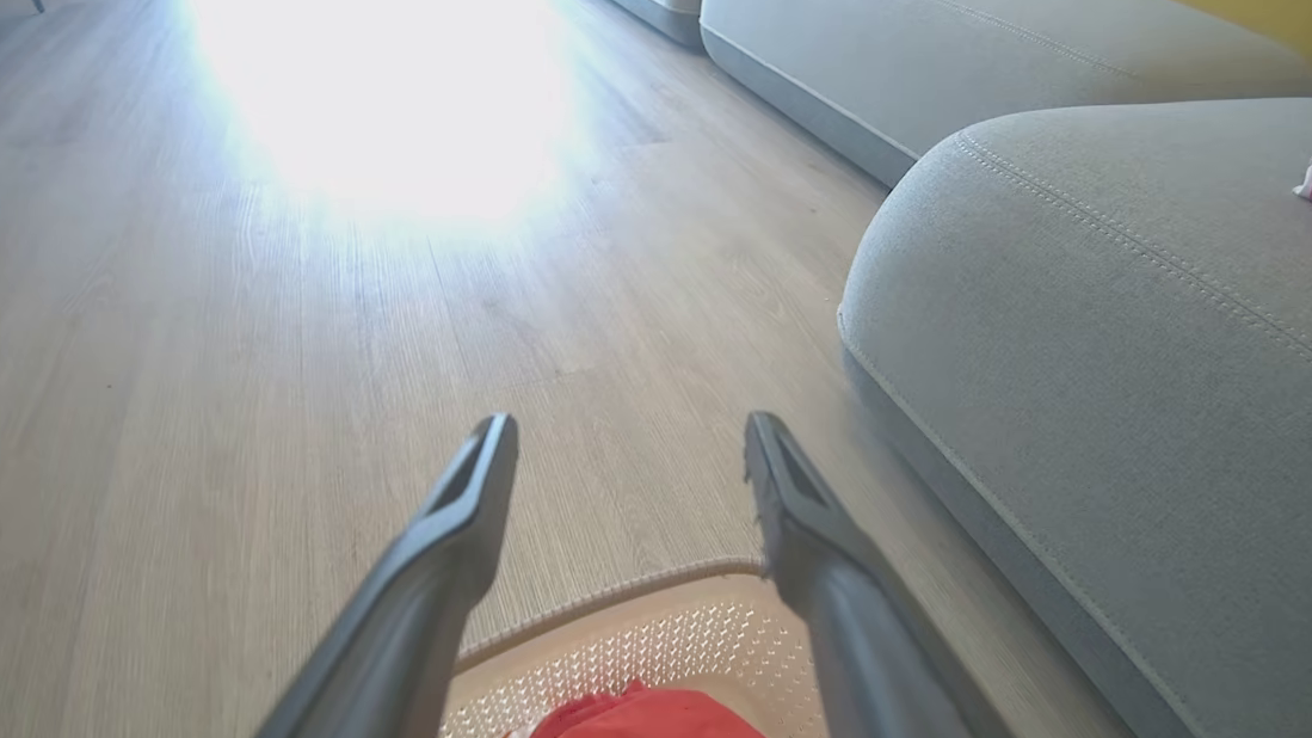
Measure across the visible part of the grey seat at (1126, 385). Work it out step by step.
Real size ≈ 49.2 cm
Opposite edges: (1126, 105), (1126, 721)
Size in the image = 721 − 105 = 616 px
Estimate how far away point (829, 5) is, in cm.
110.6
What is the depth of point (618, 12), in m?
1.960
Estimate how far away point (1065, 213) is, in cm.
41.4
